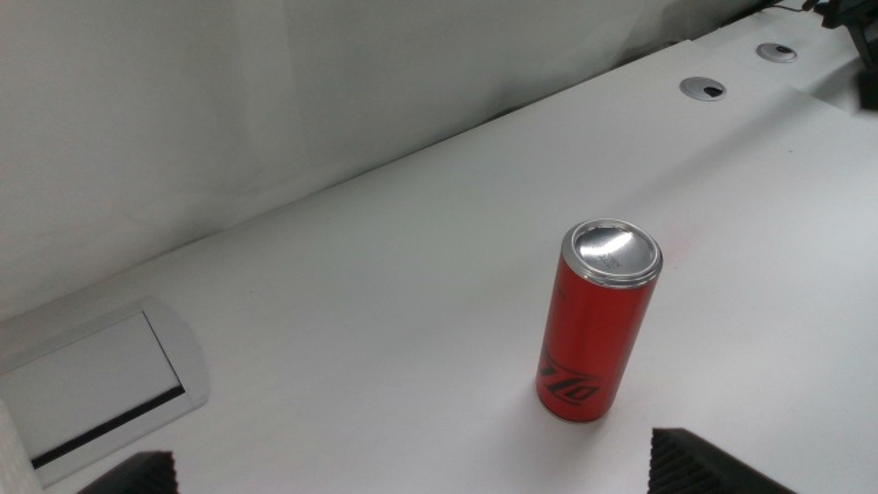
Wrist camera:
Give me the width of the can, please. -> 0.049 m
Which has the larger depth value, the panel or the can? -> the panel
